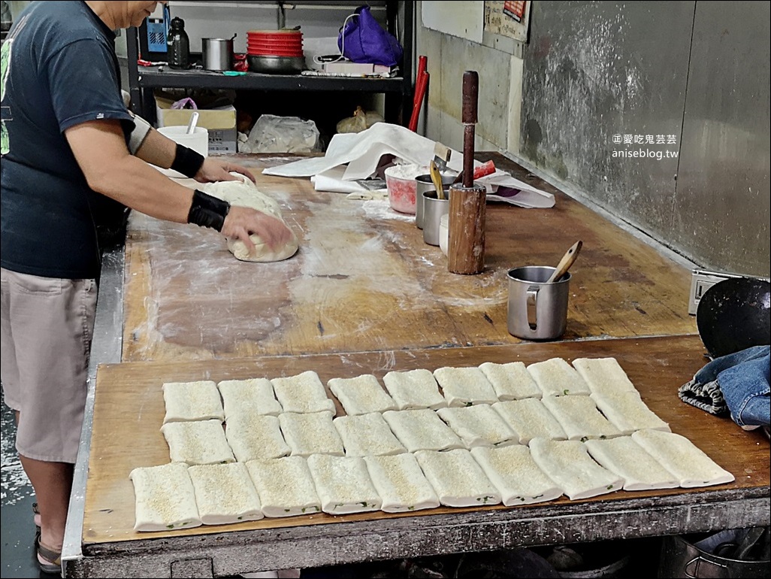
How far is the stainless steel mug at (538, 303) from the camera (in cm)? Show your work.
Edge pixels: (538, 265), (538, 341)
Actual size parallel to the image plane ≈ 14.7 cm
Size in the image = 341 − 265 = 76 px
Focal length ≈ 850 px
Distance = focal length × actual size ÷ size in the image = 850 × 14.7 ÷ 76 = 164.4 cm
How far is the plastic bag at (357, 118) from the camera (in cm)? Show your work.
Edge pixels: (336, 132), (377, 112)
Actual size parallel to the image plane ≈ 28.3 cm
Size in the image = √((377 − 336)² + (132 − 112)²) = 46 px
Distance = focal length × actual size ÷ size in the image = 850 × 28.3 ÷ 46 = 522.9 cm
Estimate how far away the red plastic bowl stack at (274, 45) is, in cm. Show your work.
Edge pixels: (247, 43), (302, 43)
Actual size parallel to the image plane ≈ 33.1 cm
Size in the image = 302 − 247 = 55 px
Distance = focal length × actual size ÷ size in the image = 850 × 33.1 ÷ 55 = 511.5 cm
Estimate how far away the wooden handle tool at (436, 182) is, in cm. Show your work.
Edge pixels: (431, 161), (443, 199)
Actual size parallel to the image plane ≈ 10.8 cm
Size in the image = √((443 − 431)² + (199 − 161)²) = 40 px
Distance = focal length × actual size ÷ size in the image = 850 × 10.8 ÷ 40 = 229.5 cm
